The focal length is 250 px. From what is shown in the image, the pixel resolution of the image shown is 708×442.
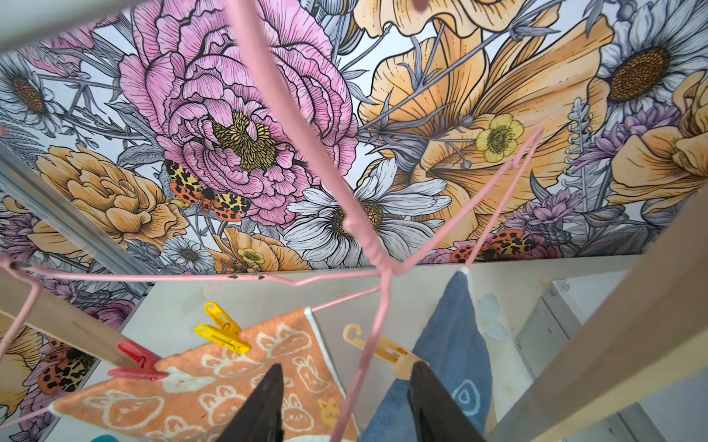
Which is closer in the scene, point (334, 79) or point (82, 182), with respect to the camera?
point (334, 79)

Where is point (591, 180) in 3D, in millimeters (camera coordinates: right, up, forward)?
(373, 72, 378)

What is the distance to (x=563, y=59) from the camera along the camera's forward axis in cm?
28.2

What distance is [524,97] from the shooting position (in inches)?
12.27

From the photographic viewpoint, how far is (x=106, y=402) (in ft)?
0.790

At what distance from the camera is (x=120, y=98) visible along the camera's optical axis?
0.362 meters

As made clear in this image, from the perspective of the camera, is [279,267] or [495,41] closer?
[495,41]

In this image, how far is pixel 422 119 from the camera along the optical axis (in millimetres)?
341

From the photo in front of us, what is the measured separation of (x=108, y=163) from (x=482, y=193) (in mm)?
639

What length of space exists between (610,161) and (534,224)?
128 mm

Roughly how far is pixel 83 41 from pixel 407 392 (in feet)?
1.725

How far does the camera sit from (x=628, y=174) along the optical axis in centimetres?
36.5

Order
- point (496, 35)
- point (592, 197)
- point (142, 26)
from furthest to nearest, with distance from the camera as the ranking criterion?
point (592, 197) → point (142, 26) → point (496, 35)

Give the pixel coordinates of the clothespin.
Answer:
(394, 351)

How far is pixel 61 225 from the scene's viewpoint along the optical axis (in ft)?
1.708

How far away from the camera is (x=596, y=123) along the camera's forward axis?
32.3 cm

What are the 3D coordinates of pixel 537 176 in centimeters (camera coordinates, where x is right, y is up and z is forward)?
(29.3, 7.8, 38.1)

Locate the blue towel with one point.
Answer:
(452, 326)

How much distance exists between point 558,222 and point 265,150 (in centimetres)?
51.9
